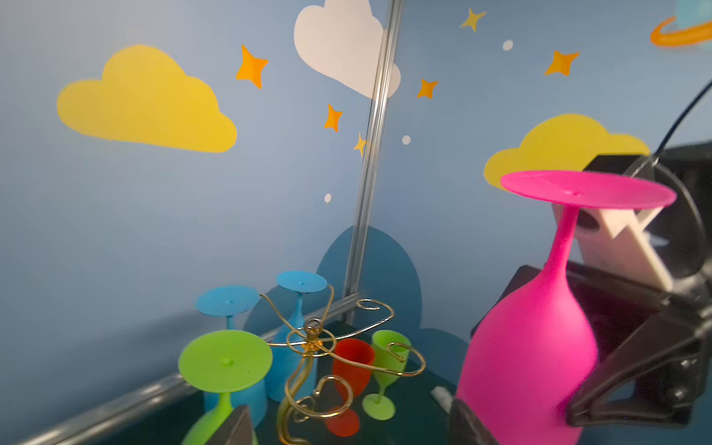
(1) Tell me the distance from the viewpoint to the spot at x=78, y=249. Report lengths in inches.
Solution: 16.4 inches, roughly.
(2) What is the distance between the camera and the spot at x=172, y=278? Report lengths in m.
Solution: It's about 0.534 meters away.
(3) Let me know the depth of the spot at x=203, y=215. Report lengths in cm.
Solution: Depth: 55.2 centimeters.
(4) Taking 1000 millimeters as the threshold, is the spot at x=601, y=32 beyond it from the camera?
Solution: no
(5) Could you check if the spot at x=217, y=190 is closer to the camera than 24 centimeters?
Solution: no
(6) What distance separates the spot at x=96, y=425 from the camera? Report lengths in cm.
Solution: Somewhere near 44.7 centimeters.
